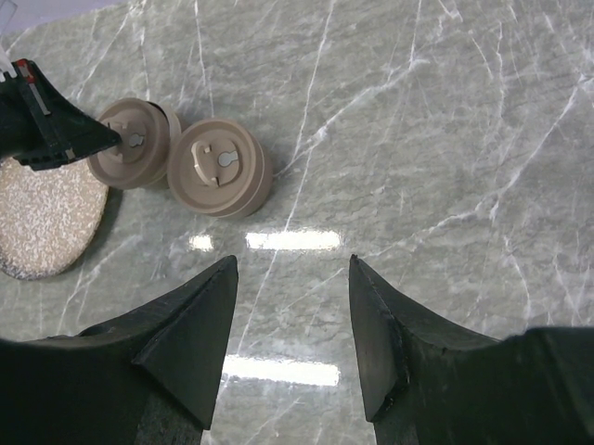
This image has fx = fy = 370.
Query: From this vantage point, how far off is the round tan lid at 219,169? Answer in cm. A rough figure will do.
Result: It's roughly 42 cm from the lens.
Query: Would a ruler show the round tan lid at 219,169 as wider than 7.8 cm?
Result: Yes
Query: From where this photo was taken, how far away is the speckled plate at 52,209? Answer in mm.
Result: The depth is 565 mm.
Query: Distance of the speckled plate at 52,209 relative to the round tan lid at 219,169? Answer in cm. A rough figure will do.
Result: Just about 33 cm.
